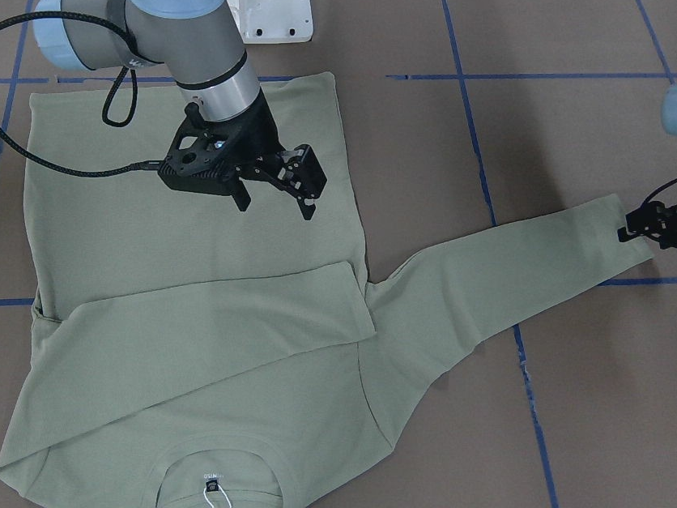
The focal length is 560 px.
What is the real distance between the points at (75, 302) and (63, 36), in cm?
42.5
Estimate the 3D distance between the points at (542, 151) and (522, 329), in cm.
32.3
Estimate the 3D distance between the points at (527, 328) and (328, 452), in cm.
35.0
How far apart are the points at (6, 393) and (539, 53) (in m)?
1.066
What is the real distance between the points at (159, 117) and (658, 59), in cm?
94.5
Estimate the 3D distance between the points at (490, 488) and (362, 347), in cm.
24.2
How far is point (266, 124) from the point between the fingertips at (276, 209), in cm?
14.6
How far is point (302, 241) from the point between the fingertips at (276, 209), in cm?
18.8
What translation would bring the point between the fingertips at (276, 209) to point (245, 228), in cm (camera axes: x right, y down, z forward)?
-5.0, 2.5, 18.2
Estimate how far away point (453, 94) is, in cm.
101.2
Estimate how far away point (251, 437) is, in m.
0.748
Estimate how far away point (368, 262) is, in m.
0.856
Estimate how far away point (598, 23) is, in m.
1.100
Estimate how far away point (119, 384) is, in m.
0.769
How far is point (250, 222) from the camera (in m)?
0.877
